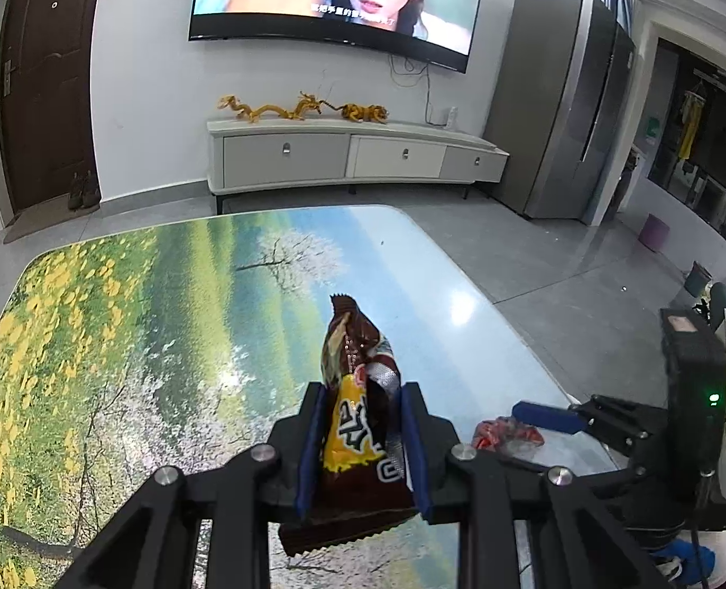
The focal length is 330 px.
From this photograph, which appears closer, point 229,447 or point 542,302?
point 229,447

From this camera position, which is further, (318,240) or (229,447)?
(318,240)

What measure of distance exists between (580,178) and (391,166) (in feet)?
5.038

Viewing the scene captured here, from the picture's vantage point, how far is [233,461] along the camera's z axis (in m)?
0.068

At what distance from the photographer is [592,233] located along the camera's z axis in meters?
2.194

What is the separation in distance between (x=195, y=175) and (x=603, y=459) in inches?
69.40

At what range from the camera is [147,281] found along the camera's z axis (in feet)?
0.940

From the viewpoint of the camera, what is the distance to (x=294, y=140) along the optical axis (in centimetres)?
127.2

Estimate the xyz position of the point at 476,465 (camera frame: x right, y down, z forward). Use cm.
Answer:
(2.9, 4.3, 7.0)

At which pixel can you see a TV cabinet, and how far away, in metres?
[353, 157], 1.458 metres

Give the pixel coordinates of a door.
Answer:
[46,77]

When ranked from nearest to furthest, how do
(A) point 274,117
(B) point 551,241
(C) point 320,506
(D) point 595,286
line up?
1. (C) point 320,506
2. (A) point 274,117
3. (D) point 595,286
4. (B) point 551,241

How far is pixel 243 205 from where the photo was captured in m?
1.432

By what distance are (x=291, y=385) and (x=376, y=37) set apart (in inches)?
68.19

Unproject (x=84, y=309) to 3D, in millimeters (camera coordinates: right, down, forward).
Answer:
(-284, 12, 240)

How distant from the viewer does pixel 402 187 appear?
1.941 metres

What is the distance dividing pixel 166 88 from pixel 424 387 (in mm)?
1598

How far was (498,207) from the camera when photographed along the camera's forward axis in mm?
2022

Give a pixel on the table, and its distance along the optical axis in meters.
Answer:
(157, 320), 0.251 meters

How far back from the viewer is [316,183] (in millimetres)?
1459
